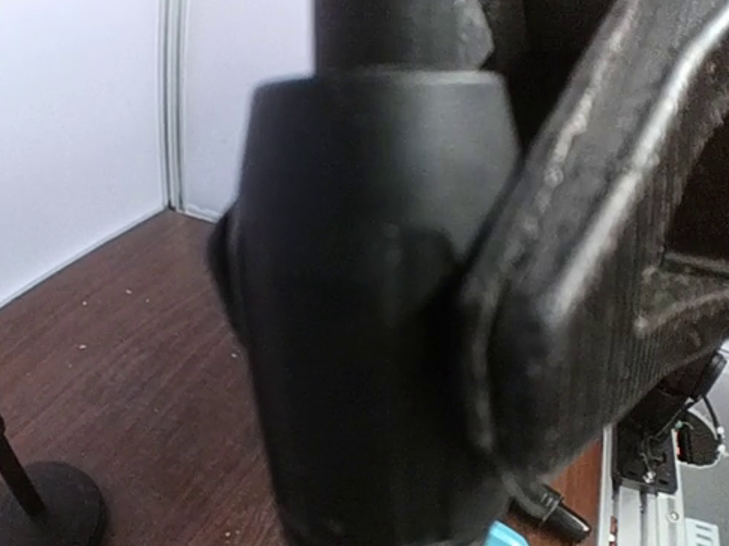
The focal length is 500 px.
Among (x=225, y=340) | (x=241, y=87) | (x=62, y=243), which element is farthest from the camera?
(x=241, y=87)

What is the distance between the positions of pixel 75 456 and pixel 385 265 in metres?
0.44

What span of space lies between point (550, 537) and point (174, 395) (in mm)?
361

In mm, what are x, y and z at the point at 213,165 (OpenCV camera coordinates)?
(-256, -184, 817)

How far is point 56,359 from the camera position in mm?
465

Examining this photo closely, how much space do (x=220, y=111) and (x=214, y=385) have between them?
0.48 metres

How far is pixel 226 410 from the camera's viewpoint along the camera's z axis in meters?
0.44

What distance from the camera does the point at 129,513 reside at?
331 millimetres

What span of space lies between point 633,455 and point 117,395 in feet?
1.66

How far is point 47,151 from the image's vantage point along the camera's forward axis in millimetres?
576

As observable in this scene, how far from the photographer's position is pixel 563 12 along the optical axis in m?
0.07

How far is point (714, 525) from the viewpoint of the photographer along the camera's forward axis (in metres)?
0.35

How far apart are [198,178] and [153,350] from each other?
42.5 cm

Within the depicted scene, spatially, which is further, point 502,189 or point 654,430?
point 654,430

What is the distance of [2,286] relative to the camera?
1.797 feet

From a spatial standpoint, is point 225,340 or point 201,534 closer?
point 201,534

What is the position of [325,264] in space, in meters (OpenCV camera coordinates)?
(-0.003, -0.001, 0.039)

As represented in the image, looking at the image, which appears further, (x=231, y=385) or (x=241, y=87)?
(x=241, y=87)

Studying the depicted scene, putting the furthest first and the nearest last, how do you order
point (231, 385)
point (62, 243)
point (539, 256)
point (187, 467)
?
point (62, 243), point (231, 385), point (187, 467), point (539, 256)

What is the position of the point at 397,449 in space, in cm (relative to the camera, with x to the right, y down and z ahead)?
(0.3, 1.6, 4.3)

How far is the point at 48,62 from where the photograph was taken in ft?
1.75

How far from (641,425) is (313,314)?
0.51 m

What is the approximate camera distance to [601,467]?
420 millimetres
